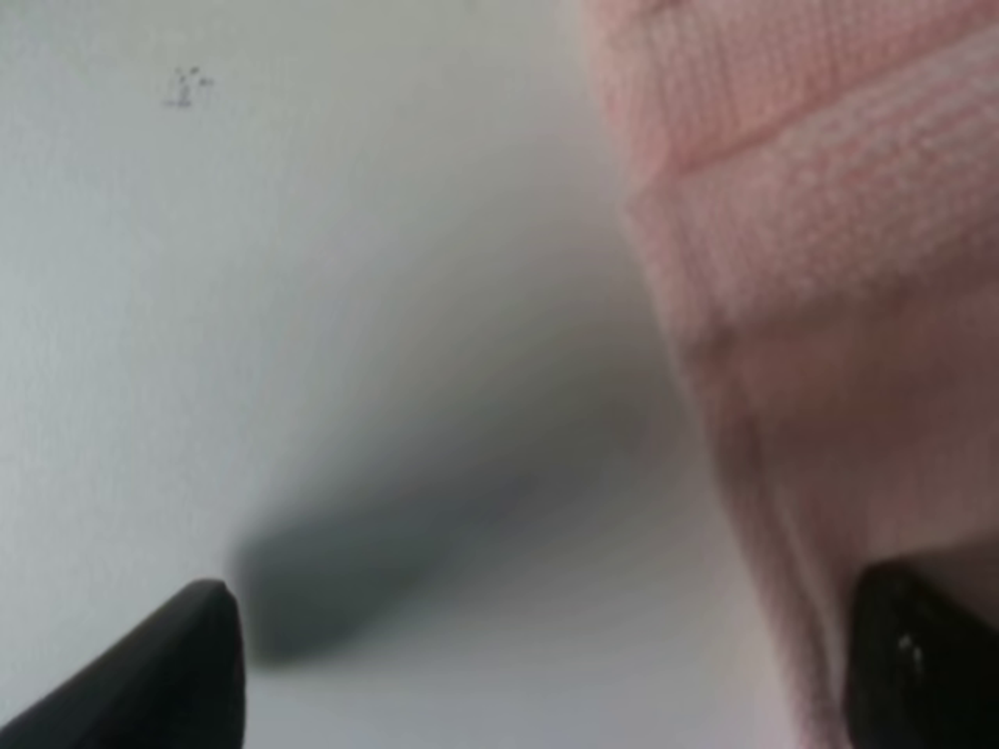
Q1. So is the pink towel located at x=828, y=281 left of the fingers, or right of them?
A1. right

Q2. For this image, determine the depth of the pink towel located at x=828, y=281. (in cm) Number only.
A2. 11

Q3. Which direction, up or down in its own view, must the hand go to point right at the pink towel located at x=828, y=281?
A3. up

